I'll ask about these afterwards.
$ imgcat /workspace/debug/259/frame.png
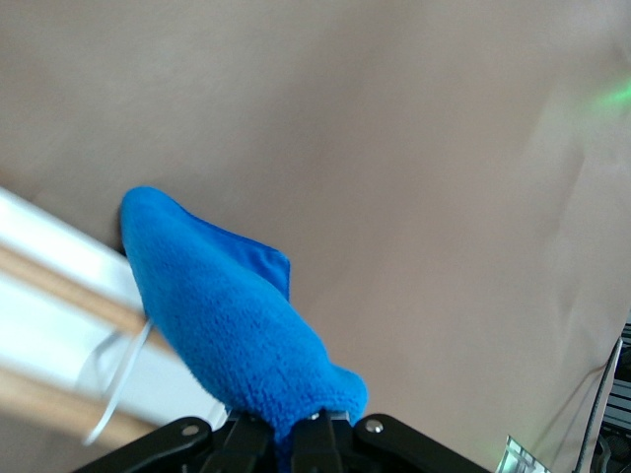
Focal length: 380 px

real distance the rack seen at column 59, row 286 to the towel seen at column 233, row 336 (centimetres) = 12.8
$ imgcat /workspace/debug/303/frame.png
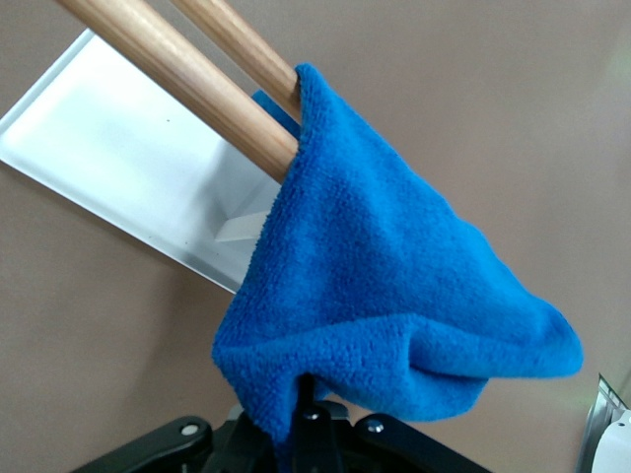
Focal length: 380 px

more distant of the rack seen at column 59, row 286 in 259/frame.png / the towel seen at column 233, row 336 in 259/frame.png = rack
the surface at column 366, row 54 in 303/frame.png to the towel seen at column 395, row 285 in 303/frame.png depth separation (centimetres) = 18.4
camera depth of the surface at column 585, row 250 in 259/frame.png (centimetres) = 68.6
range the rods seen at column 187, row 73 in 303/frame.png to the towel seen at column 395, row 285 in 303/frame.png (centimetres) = 9.2
